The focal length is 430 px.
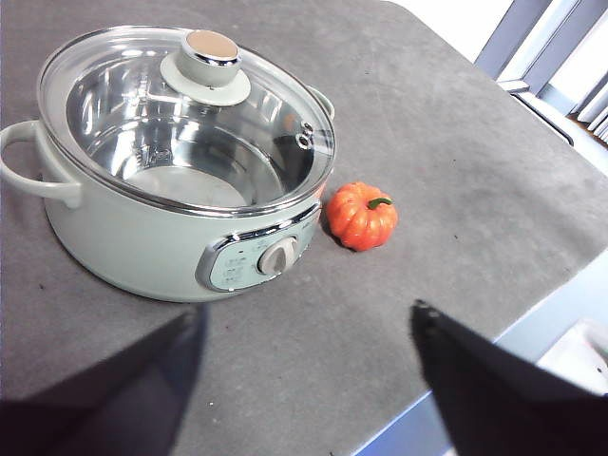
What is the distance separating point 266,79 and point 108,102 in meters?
0.15

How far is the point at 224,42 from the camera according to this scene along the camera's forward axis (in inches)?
13.27

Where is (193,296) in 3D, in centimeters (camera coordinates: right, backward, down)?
(-9.9, -36.6, 5.8)

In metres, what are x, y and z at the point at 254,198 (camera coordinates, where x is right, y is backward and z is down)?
(-0.063, -0.481, -0.034)

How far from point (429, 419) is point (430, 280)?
0.548ft

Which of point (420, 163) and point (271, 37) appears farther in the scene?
point (271, 37)

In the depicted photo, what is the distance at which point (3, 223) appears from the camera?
393mm

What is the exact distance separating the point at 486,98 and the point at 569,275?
1.532 feet

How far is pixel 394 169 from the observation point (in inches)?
25.46

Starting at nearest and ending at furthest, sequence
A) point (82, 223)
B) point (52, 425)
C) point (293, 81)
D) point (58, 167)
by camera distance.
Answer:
point (52, 425)
point (58, 167)
point (82, 223)
point (293, 81)

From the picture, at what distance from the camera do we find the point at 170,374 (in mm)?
102

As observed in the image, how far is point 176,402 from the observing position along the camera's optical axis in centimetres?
10.7

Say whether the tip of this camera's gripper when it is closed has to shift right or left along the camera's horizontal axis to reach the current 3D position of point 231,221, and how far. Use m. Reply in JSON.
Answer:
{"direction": "left", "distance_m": 0.057}

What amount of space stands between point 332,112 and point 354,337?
238 millimetres

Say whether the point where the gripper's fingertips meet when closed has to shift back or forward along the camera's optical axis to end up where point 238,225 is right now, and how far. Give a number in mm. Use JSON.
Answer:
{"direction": "forward", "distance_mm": 181}

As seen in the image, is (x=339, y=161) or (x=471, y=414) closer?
(x=471, y=414)

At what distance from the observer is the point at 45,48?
0.56 metres

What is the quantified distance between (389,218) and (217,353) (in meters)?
0.25

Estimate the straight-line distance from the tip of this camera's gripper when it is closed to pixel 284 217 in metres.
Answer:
0.21

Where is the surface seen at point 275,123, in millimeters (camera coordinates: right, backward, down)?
(-37, -456, -112)

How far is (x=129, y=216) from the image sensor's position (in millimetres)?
300

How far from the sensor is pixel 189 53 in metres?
0.32

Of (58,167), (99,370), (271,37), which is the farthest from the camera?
(271,37)

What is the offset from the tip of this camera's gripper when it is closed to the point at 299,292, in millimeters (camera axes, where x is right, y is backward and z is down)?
(-11, -313, 39)

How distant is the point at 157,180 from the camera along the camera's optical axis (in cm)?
46.3

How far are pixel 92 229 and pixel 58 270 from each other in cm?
9.2

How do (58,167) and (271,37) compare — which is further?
(271,37)
